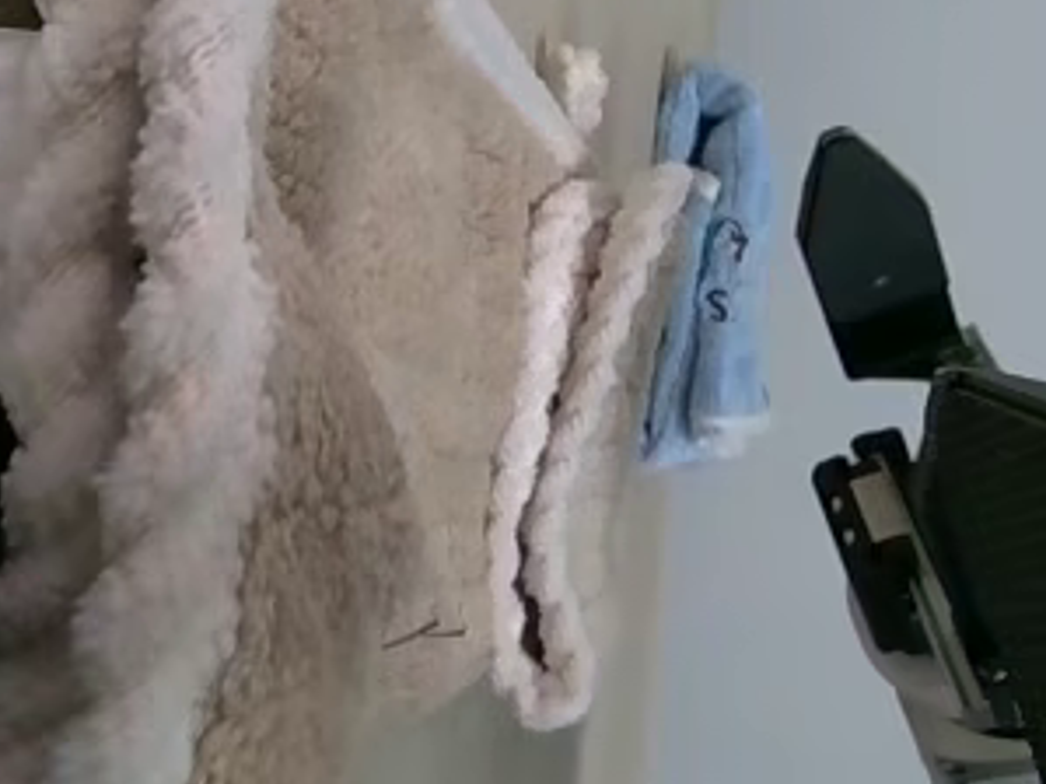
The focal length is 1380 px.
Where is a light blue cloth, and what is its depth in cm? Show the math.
Location: (708, 397)
Opposite edges: (703, 459), (721, 70)
Size in the image = sqrt((721 - 703)**2 + (459 - 70)**2) = 389 px
True size ~ 15.1 cm
Distance from the camera = focal length * true size / size in the image = 1380 * 15.1 / 389 = 53.6 cm
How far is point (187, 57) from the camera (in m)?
0.086
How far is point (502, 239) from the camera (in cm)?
20.7
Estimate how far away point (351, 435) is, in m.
0.104
